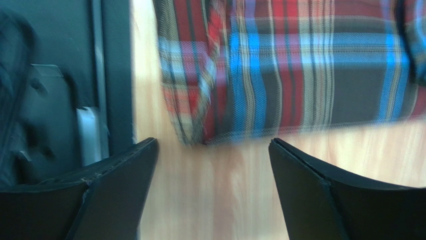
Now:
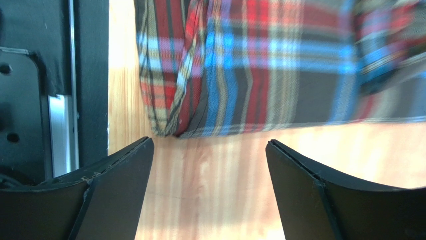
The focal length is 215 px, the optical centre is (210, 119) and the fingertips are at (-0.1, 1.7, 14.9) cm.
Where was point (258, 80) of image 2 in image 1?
[289, 80]
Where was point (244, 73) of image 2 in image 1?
[274, 74]
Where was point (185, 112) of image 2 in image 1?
[210, 116]
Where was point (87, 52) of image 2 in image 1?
[112, 64]
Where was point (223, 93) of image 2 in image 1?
[250, 96]
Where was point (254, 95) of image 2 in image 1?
[286, 96]
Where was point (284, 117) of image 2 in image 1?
[322, 118]
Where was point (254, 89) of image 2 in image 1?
[286, 89]
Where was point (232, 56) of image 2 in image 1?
[259, 56]
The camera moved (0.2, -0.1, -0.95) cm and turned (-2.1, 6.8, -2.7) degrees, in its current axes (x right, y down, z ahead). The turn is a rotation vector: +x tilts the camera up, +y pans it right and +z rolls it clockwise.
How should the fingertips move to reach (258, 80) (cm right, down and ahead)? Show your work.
Same point in image 1: (289, 80)
Lens distortion: small
With the camera's turn undone = (289, 80) rotated by (2.1, -6.8, 2.7) degrees = (263, 76)
Parallax in x = 263 - 258 = 5 px, too small to triangulate
Estimated depth ≈ 15.5 cm
Right of the camera = (x - centre x) * depth / focal length = (258 - 210) * 15.5 / 215 = 3.5 cm
Down from the camera = (y - centre y) * depth / focal length = (80 - 119) * 15.5 / 215 = -2.8 cm
From the fingertips = (right, down, depth) - fingertips = (3.5, -2.8, 15.5) - (-0.1, 1.7, 14.9) = (3.6, -4.5, 0.6) cm
Would the fingertips close on that exact spot? no
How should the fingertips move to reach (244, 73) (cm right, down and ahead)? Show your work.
Same point in image 1: (274, 74)
Lens distortion: small
With the camera's turn undone = (274, 74) rotated by (2.1, -6.8, 2.7) degrees = (250, 70)
Parallax in x = 250 - 244 = 6 px, too small to triangulate
Estimated depth ≈ 15.2 cm
Right of the camera = (x - centre x) * depth / focal length = (244 - 210) * 15.2 / 215 = 2.4 cm
Down from the camera = (y - centre y) * depth / focal length = (73 - 119) * 15.2 / 215 = -3.3 cm
From the fingertips = (right, down, depth) - fingertips = (2.4, -3.3, 15.2) - (-0.1, 1.7, 14.9) = (2.5, -5.0, 0.3) cm
Would the fingertips close on that exact spot? no
